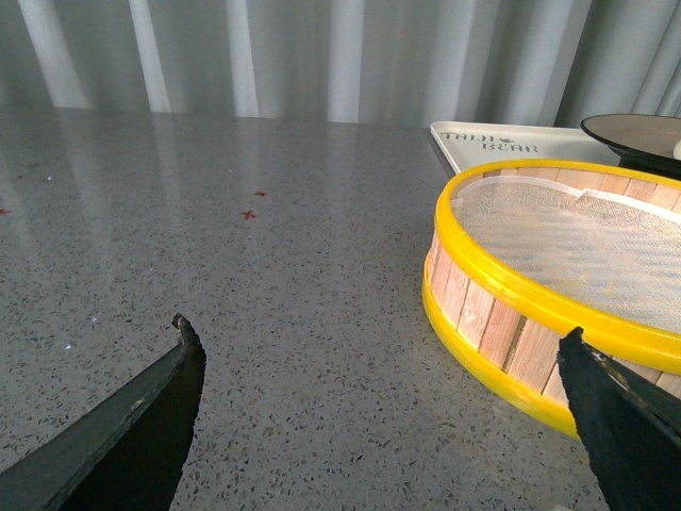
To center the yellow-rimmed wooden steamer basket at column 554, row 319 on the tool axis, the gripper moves 8.4 cm right and 4.7 cm down.
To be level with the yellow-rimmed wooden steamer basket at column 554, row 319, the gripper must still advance 6.8 cm.
